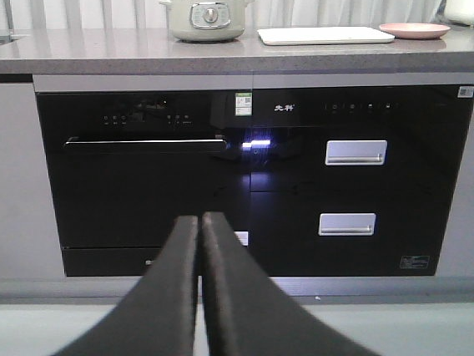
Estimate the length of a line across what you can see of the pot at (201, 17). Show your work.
Actual size ≈ 23.6 cm
Opposite edges: (168, 17), (244, 17)
Size in pixels = 244 − 168 = 76 px
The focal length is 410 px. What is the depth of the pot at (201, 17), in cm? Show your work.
Distance = focal length × actual size ÷ size in pixels = 410 × 23.6 ÷ 76 = 127.3 cm
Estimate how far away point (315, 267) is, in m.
1.327
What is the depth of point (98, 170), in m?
1.192
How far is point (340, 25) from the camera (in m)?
1.648
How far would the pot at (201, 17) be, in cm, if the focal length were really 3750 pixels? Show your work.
Distance = focal length × actual size ÷ size in pixels = 3750 × 23.6 ÷ 76 = 1164.5 cm
